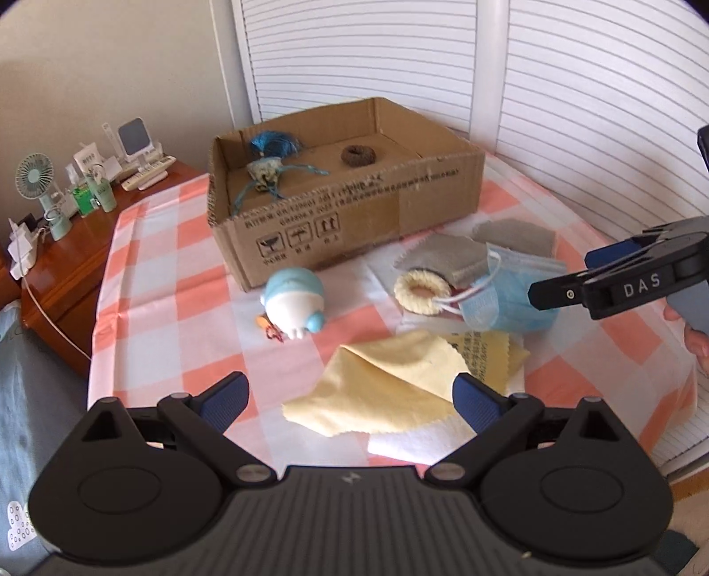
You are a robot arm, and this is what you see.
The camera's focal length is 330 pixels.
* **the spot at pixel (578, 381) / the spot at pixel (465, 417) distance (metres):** 0.15
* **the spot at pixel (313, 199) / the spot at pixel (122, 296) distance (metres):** 0.23
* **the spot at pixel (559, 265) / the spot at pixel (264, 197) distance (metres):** 0.30
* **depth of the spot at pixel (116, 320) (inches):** 11
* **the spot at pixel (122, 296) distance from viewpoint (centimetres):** 29
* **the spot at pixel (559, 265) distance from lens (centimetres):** 22
